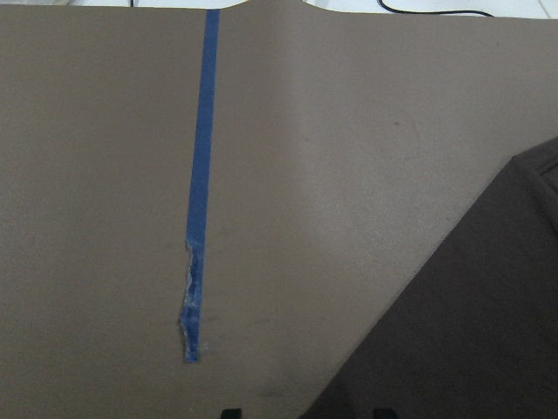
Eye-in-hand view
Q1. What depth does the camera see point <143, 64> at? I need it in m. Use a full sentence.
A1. Point <143, 64> lies at roughly 0.276 m from the camera.

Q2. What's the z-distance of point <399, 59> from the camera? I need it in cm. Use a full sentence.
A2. The distance from the camera to point <399, 59> is 29.1 cm.

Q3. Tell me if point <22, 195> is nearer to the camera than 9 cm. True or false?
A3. False

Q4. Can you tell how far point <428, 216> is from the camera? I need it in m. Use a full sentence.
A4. Point <428, 216> lies at roughly 0.223 m from the camera.

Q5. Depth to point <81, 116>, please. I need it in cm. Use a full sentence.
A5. Point <81, 116> is at a depth of 25.0 cm.

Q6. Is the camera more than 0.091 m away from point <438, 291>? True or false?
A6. True

